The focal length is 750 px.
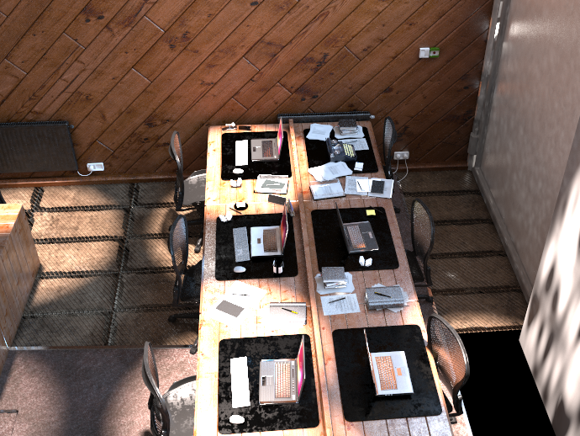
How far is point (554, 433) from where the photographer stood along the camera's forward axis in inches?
229

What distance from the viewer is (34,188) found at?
8.43 meters

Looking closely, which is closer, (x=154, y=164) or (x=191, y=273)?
(x=191, y=273)

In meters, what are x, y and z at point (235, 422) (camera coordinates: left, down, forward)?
(0.36, 1.38, 5.05)

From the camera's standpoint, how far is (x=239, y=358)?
5494 millimetres

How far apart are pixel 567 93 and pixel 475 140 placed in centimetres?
235

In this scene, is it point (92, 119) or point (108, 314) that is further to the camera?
point (92, 119)

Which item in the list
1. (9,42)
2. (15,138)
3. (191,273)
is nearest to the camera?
(191,273)

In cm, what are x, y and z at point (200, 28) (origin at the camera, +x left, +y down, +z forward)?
(88, -187, 743)

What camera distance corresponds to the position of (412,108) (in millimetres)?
8130

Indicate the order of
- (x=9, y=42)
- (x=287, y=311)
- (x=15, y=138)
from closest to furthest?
(x=287, y=311) → (x=9, y=42) → (x=15, y=138)

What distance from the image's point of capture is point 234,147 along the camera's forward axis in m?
7.68

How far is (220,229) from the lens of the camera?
21.9ft

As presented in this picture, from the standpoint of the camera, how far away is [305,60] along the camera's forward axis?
771 cm

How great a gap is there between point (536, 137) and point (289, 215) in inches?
92.8

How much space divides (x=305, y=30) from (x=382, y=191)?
1.84 metres

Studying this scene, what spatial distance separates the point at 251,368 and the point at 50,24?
4.05 metres

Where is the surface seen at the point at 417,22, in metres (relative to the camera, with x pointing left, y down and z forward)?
(-1.29, -1.98, 7.50)

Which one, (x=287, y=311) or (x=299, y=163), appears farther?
(x=299, y=163)

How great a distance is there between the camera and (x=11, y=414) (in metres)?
6.04

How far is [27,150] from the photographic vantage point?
26.6 feet

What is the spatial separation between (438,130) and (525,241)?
1862 millimetres

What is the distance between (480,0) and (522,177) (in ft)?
6.04
